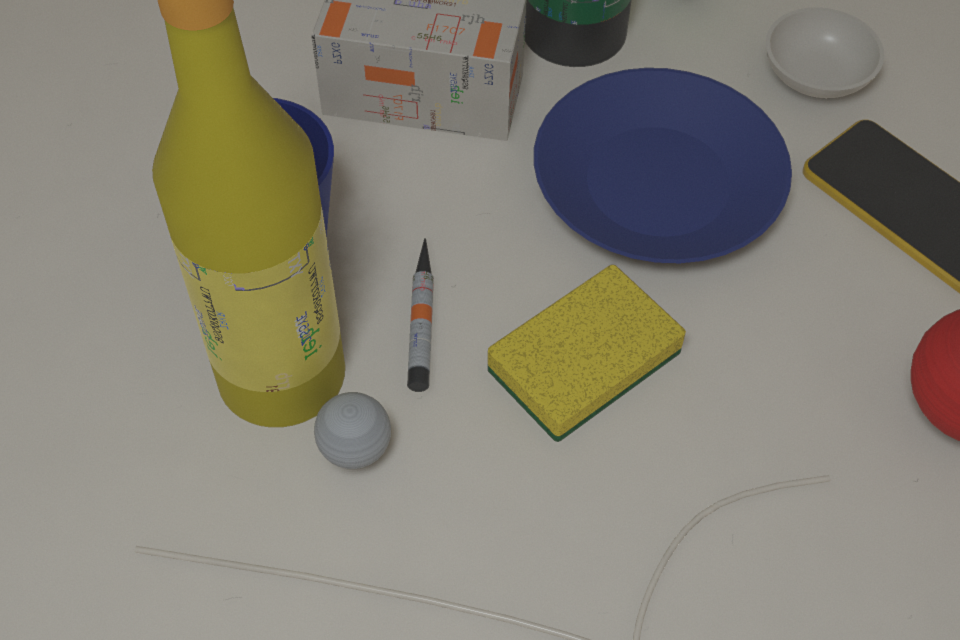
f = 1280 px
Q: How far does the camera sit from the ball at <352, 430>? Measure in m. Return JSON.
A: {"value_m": 0.691}
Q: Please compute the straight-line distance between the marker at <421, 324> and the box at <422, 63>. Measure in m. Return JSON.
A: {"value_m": 0.175}
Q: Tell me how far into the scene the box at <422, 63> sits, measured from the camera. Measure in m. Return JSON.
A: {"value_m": 0.816}
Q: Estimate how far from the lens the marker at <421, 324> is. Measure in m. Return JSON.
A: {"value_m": 0.763}
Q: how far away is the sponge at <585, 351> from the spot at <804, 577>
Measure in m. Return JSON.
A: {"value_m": 0.173}
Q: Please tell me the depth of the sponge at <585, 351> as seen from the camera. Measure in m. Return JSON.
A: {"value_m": 0.740}
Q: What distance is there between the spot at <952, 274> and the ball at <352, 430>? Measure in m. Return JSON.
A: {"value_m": 0.385}
